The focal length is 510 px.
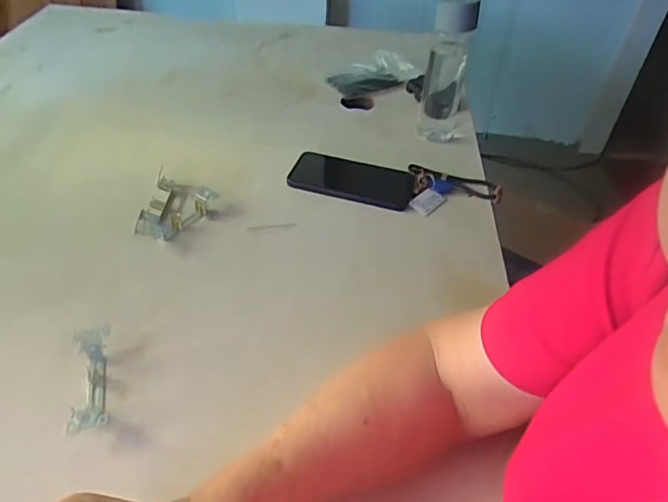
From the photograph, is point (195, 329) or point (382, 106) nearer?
point (195, 329)

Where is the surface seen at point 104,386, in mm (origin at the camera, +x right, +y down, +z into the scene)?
(-210, 124, 470)

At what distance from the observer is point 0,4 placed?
1758mm

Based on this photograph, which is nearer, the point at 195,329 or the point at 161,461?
the point at 161,461

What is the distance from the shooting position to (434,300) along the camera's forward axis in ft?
1.929

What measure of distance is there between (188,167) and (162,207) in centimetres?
17.0

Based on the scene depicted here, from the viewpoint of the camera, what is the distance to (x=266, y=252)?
0.632m

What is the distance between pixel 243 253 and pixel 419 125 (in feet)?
1.243

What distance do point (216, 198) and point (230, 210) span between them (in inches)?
0.93

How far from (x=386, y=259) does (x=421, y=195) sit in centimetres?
11.8

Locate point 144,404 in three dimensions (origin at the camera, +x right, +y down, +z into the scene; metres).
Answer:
(-0.171, 0.138, 0.462)

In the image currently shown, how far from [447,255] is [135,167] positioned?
0.488 metres

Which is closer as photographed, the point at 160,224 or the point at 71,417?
the point at 71,417

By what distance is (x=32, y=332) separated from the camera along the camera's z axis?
512 mm

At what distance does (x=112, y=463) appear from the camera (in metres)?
0.415

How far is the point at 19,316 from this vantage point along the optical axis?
0.526 meters

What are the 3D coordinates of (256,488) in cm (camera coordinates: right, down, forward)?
(-5.1, 15.7, 34.0)

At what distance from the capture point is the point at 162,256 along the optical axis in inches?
23.22

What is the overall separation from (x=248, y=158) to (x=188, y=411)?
42.8 cm

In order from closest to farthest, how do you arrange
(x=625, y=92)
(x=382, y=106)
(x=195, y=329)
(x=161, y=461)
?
(x=161, y=461) → (x=195, y=329) → (x=382, y=106) → (x=625, y=92)

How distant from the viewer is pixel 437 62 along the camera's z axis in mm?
741

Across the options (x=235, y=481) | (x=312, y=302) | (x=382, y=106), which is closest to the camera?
(x=235, y=481)

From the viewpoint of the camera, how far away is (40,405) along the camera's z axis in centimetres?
44.6
